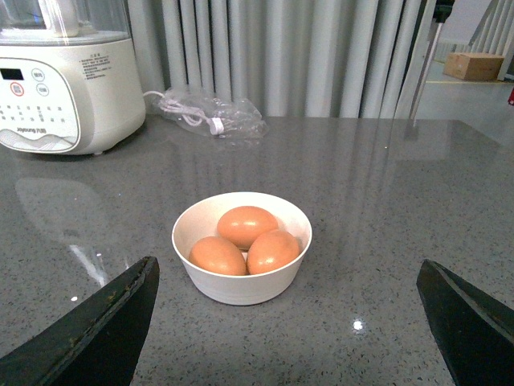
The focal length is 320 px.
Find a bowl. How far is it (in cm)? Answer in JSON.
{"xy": [249, 289], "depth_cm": 24.1}
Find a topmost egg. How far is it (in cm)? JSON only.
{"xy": [243, 223], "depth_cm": 29.3}
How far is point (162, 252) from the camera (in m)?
0.318
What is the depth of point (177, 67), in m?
0.672
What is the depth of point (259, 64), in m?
0.692
